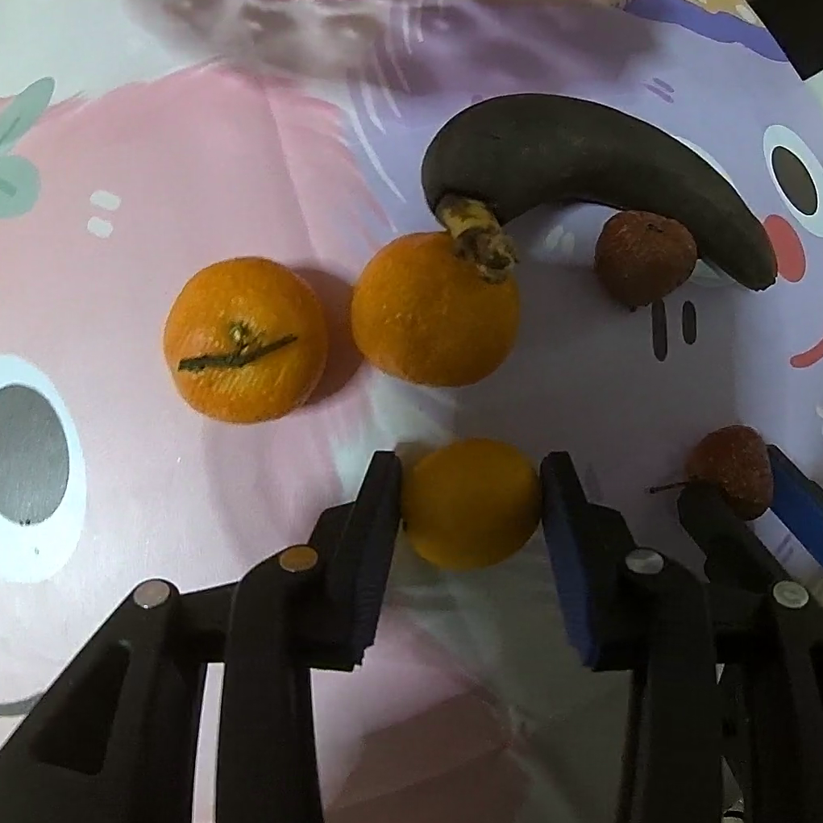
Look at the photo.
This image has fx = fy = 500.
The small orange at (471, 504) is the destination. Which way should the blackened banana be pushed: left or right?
left
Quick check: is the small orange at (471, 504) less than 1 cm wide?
no
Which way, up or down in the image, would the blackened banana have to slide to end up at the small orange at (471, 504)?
down
